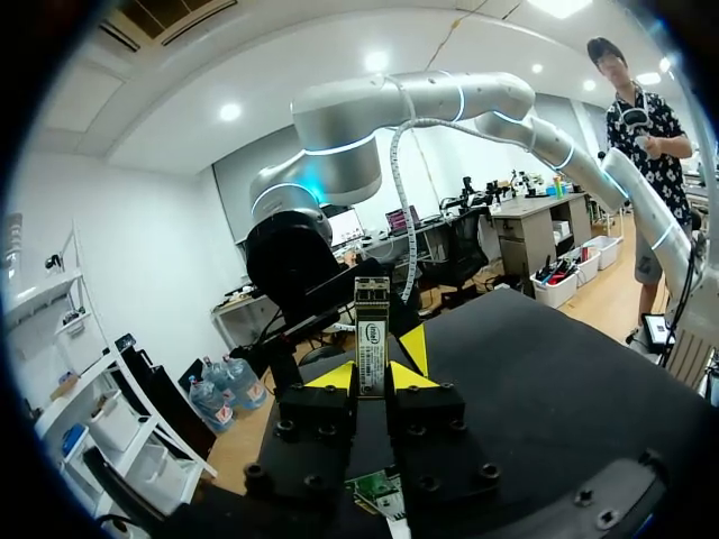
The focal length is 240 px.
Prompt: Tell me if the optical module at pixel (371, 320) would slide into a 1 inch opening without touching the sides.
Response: Yes.

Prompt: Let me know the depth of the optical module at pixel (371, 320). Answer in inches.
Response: Maybe 4.4 inches.

